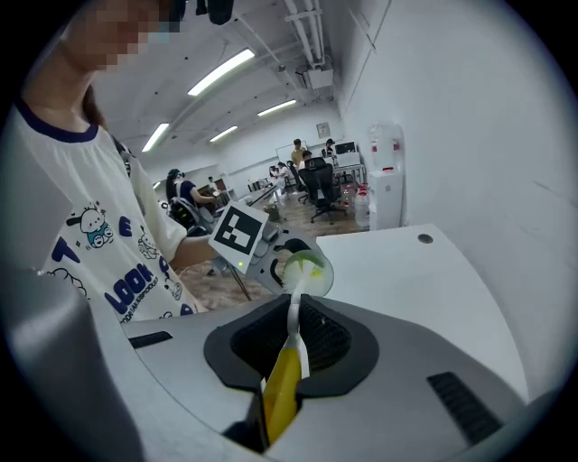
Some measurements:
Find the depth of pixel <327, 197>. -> 81.6 in or so.
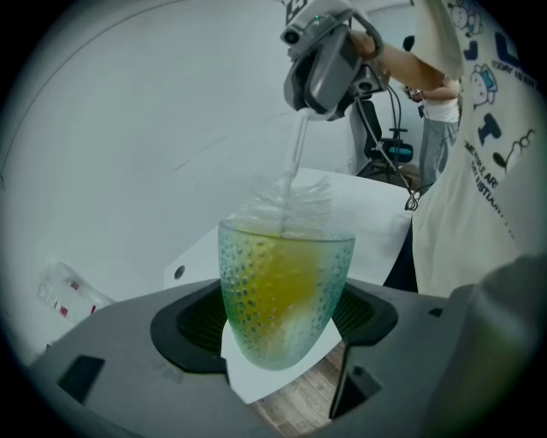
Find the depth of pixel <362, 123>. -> 48.6 in or so.
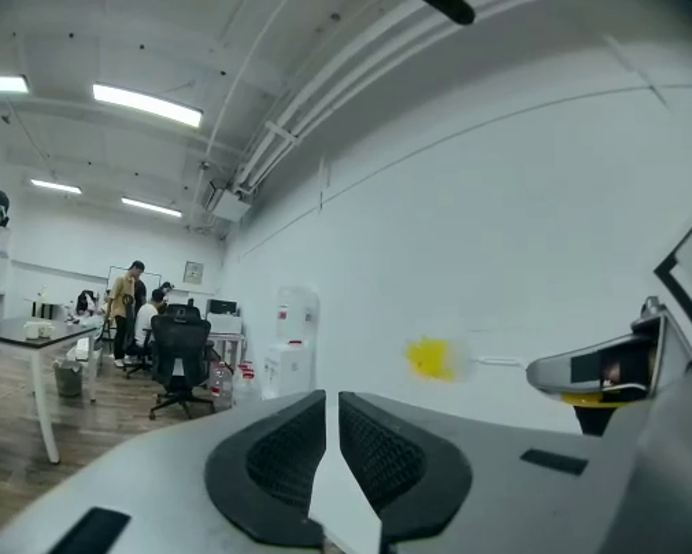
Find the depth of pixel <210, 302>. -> 108.8 in or so.
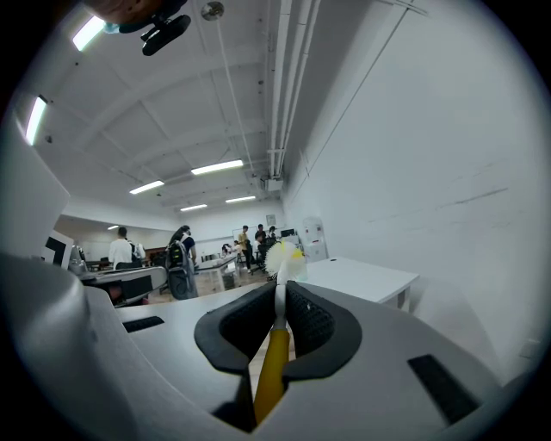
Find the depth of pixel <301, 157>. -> 99.6 in or so.
